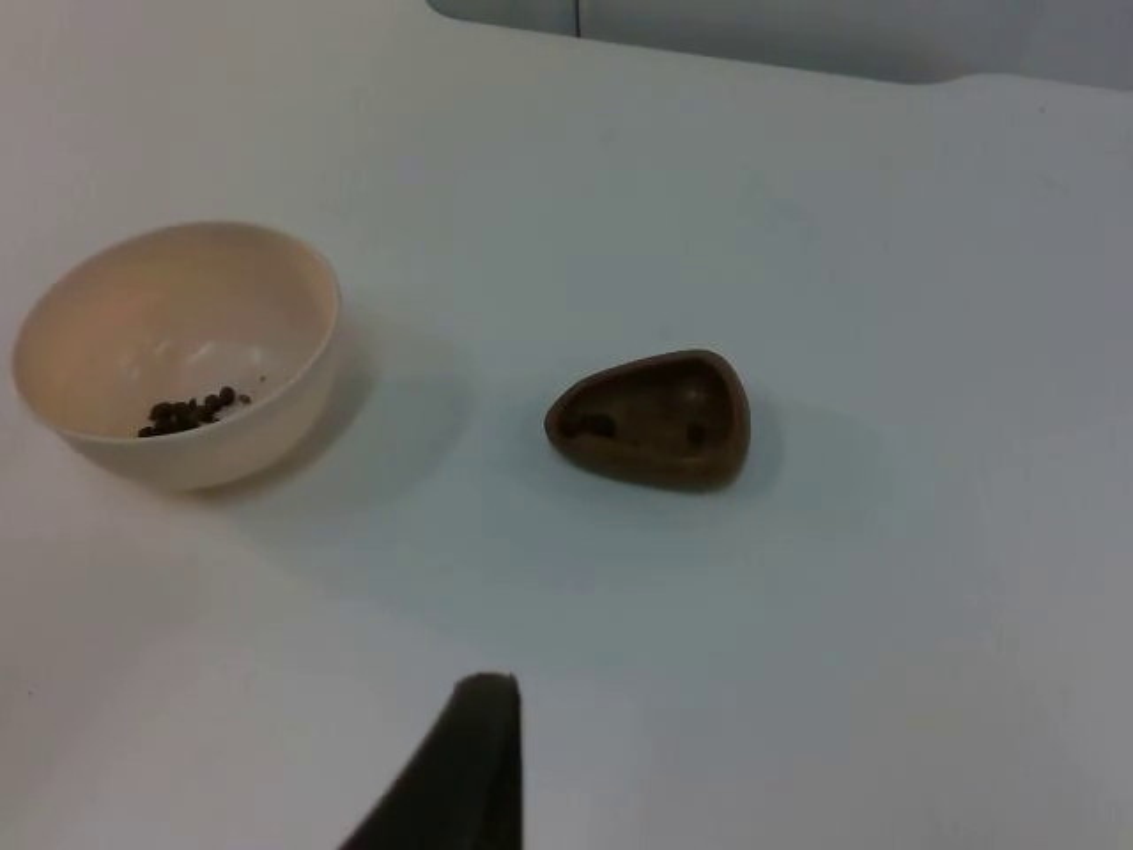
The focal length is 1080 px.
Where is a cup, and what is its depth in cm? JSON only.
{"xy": [654, 420], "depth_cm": 51.6}
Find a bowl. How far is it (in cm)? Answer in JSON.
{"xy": [179, 351], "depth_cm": 55.4}
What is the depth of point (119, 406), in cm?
52.7
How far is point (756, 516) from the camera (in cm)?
48.1
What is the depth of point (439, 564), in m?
0.475
